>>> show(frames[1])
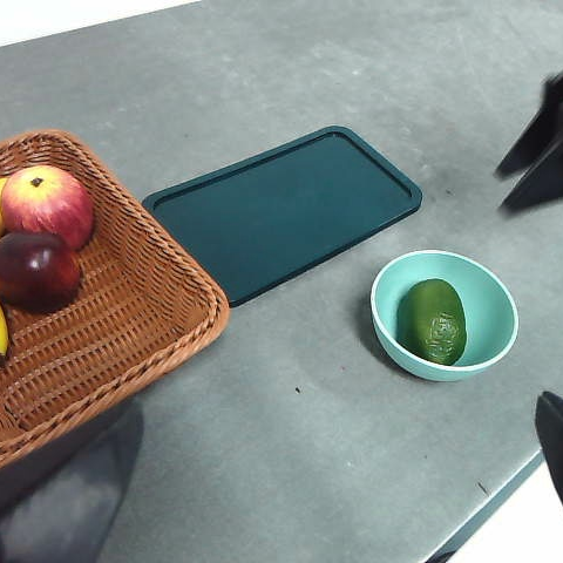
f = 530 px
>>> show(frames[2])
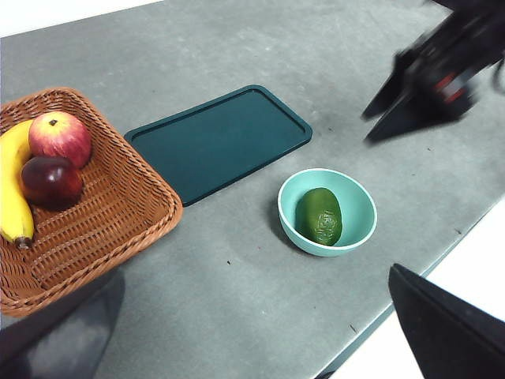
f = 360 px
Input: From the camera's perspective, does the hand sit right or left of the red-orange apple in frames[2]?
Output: Right.
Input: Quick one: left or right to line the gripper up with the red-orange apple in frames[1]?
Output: Left.
